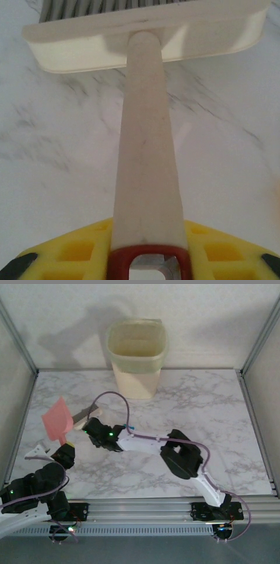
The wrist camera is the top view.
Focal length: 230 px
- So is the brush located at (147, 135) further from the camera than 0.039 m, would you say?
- Yes.
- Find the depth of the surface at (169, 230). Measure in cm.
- 6.7 cm.
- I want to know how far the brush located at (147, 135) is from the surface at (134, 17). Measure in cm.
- 8.8 cm.
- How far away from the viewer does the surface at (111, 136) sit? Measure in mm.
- 159 mm.
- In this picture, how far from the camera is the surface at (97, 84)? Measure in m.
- 0.170 m.
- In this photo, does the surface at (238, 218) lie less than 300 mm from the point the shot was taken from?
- Yes.
